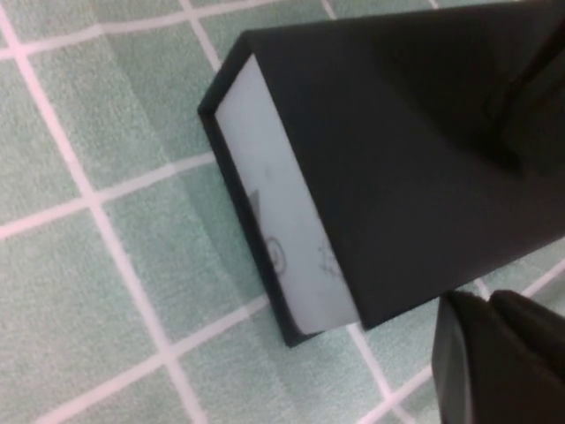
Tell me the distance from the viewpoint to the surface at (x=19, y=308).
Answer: Close to 10.4cm.
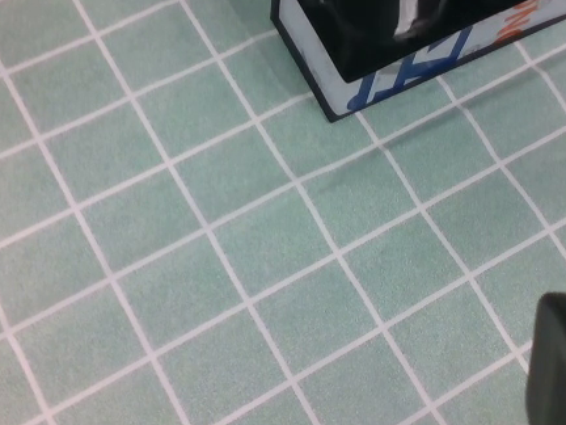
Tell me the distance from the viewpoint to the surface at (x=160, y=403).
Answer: Close to 33.1cm.
